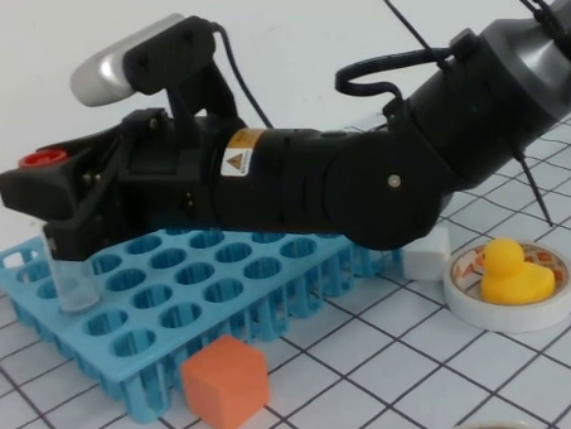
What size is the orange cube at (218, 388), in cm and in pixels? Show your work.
True span ≈ 5.2 cm
Edges: (190, 409), (264, 356)
Apparent span = sqrt((264 - 190)^2 + (409 - 356)^2) = 91 px
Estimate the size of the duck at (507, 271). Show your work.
True span ≈ 4.7 cm
Edges: (484, 271), (552, 271)
Apparent span = 552 - 484 = 68 px
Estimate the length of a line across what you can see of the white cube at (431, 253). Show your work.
True span ≈ 3.4 cm
Edges: (402, 253), (449, 253)
Apparent span = 449 - 402 = 47 px
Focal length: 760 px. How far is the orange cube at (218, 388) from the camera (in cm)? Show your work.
Distance from the camera = focal length * true span / apparent span = 760 * 5.2 / 91 = 43.4 cm
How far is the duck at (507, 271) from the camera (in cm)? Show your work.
Distance from the camera = focal length * true span / apparent span = 760 * 4.7 / 68 = 52.5 cm
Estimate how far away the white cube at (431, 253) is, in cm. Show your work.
Distance from the camera = focal length * true span / apparent span = 760 * 3.4 / 47 = 55.0 cm
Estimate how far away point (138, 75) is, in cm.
37.2
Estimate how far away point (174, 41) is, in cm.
39.2
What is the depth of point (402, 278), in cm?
57.9
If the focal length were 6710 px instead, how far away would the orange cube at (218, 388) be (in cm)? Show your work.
Distance from the camera = focal length * true span / apparent span = 6710 * 5.2 / 91 = 383.4 cm
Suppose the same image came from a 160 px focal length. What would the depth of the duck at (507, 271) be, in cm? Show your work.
Distance from the camera = focal length * true span / apparent span = 160 * 4.7 / 68 = 11.1 cm
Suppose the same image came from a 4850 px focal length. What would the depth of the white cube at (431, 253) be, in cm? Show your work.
Distance from the camera = focal length * true span / apparent span = 4850 * 3.4 / 47 = 350.9 cm
